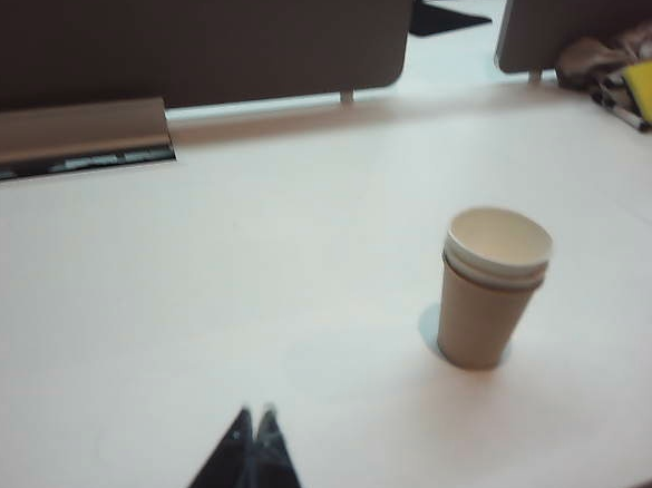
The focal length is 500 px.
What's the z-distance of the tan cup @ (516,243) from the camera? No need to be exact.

38 cm

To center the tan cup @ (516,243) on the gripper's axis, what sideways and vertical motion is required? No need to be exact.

17 cm right / 12 cm down

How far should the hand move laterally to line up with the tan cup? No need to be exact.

17 cm right

